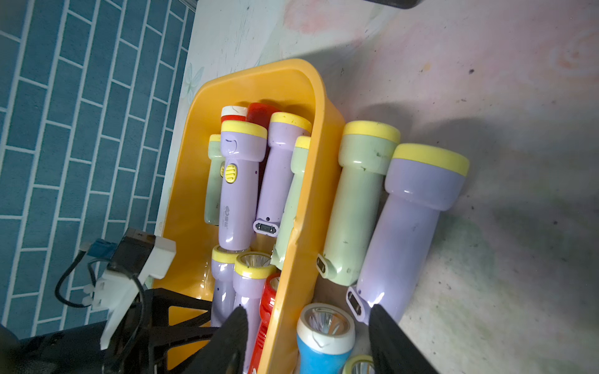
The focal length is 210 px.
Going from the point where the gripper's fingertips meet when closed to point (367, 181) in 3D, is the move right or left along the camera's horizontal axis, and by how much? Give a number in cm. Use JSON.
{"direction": "right", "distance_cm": 4.9}

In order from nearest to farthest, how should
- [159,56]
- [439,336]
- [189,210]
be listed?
[439,336] → [189,210] → [159,56]

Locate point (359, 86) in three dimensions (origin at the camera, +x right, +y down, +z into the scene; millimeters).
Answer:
(59, -101, 213)

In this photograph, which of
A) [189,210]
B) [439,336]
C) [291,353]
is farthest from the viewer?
[189,210]

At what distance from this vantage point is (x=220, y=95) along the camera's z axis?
0.887 ft

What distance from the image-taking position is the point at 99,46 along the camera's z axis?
1.547ft

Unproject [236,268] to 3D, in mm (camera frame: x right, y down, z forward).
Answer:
(-69, 73, 220)

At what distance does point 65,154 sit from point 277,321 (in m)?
0.61

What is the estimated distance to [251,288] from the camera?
215 millimetres

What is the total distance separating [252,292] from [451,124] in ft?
0.74

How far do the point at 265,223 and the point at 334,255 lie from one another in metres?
0.08

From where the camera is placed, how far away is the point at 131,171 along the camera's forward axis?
0.54m

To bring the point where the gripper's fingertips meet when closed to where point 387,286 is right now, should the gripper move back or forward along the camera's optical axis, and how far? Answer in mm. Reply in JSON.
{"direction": "forward", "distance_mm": 46}

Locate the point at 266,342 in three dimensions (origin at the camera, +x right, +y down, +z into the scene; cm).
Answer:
(-2.5, 9.9, 15.0)

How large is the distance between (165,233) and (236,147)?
0.20 meters

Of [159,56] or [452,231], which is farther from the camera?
[159,56]

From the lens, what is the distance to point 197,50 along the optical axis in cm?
51.2

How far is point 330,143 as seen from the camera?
0.523 ft

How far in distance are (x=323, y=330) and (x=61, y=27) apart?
0.70m

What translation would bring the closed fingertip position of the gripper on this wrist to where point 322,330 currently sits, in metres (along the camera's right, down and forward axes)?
(0.015, 0.047, 0.066)

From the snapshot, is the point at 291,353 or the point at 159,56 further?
the point at 159,56

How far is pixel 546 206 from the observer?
0.12 meters

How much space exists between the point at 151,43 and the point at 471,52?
0.69 meters

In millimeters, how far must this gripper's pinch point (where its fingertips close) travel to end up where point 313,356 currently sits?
88

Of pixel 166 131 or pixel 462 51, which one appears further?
pixel 166 131

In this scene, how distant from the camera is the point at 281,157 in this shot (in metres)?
0.22

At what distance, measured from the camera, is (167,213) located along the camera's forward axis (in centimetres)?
30.6
